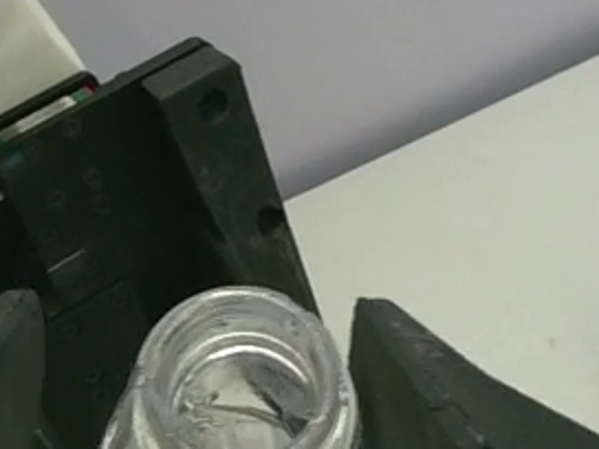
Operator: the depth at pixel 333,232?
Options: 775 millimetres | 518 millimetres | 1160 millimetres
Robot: 775 millimetres
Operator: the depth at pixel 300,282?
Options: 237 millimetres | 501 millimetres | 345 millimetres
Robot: 237 millimetres
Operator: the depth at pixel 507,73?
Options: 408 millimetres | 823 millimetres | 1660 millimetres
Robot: 823 millimetres
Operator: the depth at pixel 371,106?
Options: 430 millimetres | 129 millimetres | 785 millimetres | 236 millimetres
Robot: 785 millimetres
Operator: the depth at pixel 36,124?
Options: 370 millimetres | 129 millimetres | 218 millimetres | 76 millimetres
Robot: 218 millimetres
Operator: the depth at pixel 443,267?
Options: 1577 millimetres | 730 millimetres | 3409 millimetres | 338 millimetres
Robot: 730 millimetres
